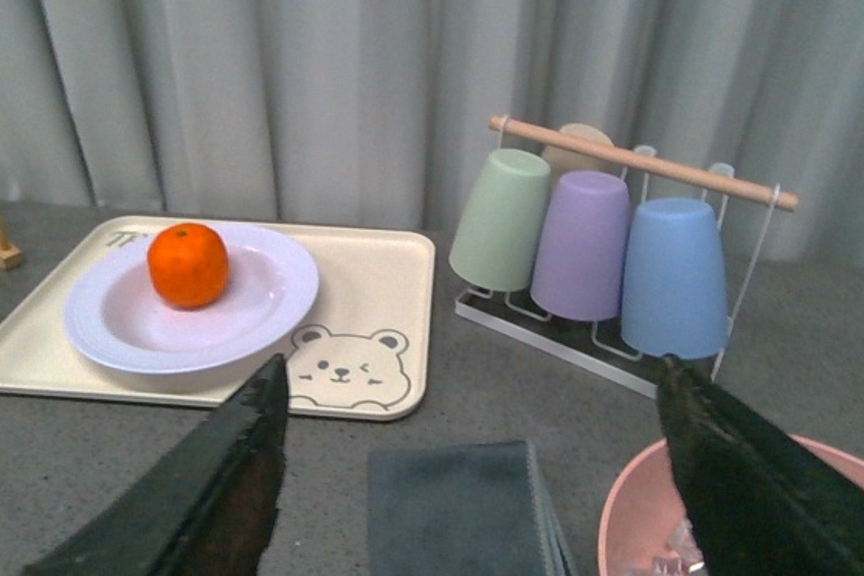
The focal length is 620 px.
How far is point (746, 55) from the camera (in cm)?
62.6
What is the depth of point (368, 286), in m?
0.644
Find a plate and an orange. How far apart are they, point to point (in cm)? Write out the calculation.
Plate: at (120, 323), depth ≈ 57.0 cm
Orange: at (188, 255), depth ≈ 56.0 cm
Offset in the image plane ≈ 9.3 cm
Depth offset = 57.0 - 56.0 = 1.0 cm
Total distance = sqrt(offset in the image plane^2 + depth offset^2) = sqrt(9.3^2 + 1.0^2) = 9.4 cm
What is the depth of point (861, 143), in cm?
66.5
